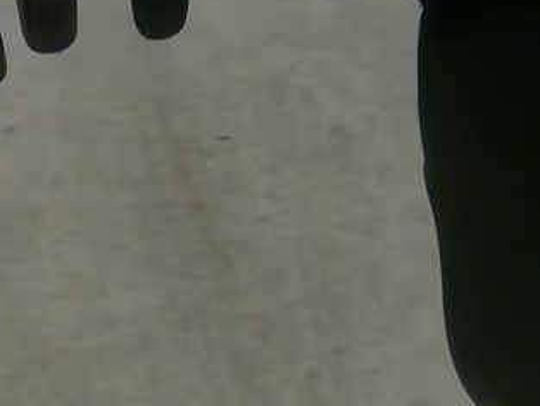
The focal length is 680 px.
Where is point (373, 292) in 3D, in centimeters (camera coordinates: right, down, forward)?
(11.3, 10.1, 77.0)

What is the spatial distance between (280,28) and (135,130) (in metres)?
0.19

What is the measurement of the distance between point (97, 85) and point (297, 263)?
0.916 feet

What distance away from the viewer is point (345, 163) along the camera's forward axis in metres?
0.77

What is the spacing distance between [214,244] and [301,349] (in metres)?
0.15

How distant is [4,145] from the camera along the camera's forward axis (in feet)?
2.10

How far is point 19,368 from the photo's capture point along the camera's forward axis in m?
0.62

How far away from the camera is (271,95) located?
2.449 feet

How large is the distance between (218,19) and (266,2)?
0.191ft

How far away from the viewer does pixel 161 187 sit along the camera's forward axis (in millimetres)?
694

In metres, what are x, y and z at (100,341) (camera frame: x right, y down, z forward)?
(-0.169, 0.138, 0.656)

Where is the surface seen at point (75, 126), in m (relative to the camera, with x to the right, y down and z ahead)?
(-0.194, -0.076, 0.667)

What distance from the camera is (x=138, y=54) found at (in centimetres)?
69.7

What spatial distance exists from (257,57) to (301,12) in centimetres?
7.1

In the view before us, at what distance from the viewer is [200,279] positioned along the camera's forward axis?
700mm

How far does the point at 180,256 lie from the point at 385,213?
0.24m

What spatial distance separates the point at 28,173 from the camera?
2.121 ft

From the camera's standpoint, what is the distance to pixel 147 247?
68.3cm
